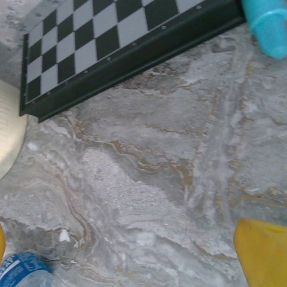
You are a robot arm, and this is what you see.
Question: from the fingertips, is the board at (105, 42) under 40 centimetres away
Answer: Yes

